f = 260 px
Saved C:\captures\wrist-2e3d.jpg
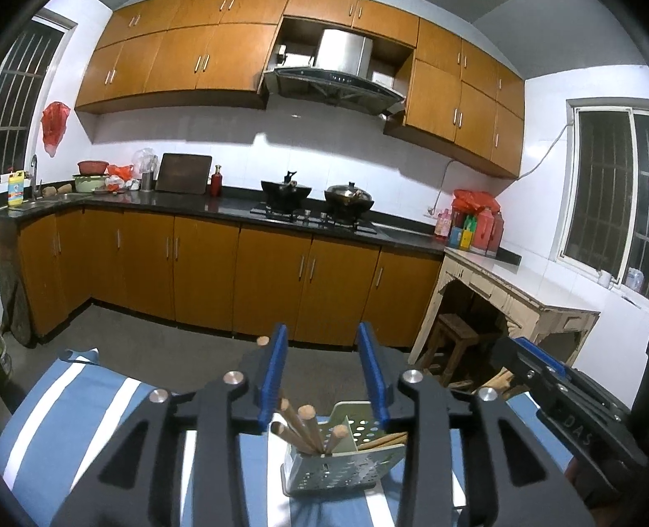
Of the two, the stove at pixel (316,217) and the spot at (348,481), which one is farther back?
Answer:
the stove at pixel (316,217)
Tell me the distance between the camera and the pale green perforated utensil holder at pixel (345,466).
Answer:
0.20 meters
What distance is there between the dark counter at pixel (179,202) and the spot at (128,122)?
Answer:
1.14 meters
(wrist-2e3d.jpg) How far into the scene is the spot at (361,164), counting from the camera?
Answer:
1.78 meters
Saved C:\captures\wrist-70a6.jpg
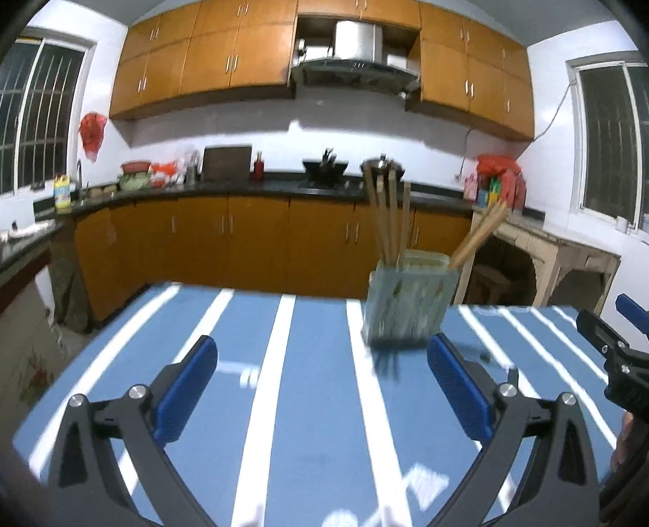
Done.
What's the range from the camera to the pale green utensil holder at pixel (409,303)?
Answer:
0.36 meters
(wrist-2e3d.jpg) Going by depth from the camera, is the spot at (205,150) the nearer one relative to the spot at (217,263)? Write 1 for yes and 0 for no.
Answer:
0
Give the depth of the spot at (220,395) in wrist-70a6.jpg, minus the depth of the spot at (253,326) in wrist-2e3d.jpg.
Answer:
-1.20 meters
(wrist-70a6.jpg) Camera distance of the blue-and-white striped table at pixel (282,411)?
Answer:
0.26 meters
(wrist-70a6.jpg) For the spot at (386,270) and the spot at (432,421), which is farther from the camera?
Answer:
the spot at (386,270)
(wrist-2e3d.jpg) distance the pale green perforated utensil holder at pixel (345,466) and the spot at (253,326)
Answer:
1.36 meters
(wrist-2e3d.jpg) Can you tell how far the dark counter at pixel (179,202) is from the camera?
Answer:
1.31 meters
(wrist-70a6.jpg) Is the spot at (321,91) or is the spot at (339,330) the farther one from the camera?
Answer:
the spot at (321,91)
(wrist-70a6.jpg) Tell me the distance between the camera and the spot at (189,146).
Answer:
1.80 meters
